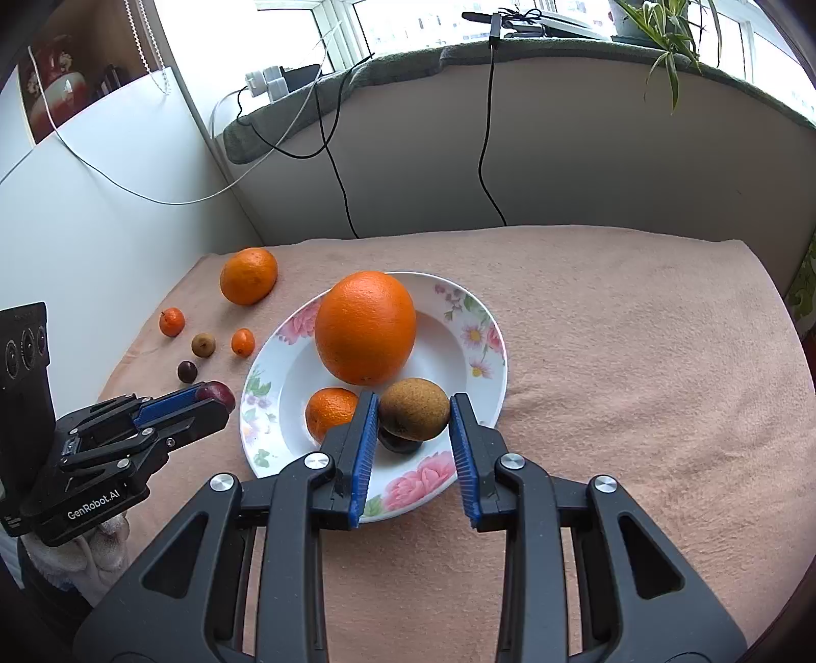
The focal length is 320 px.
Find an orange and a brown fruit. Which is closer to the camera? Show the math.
Orange: at (366, 316), depth ≈ 17.3 cm
Brown fruit: at (414, 408), depth ≈ 10.8 cm
Depths: 10.8 < 17.3
Answer: brown fruit
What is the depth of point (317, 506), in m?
0.064
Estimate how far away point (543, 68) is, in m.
0.251
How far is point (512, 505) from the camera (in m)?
0.066
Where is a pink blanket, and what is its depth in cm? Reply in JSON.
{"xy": [658, 369], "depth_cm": 15.7}
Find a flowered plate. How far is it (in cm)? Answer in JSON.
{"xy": [460, 353], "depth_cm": 19.3}
